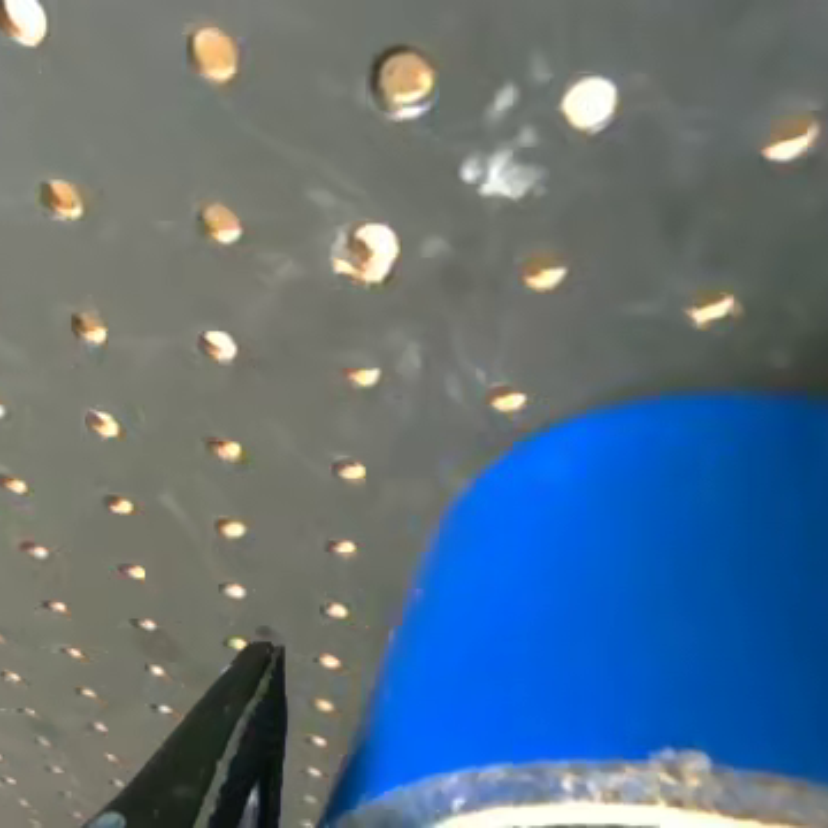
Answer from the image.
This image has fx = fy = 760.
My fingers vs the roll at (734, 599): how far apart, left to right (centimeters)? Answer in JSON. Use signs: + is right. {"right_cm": 3.2}
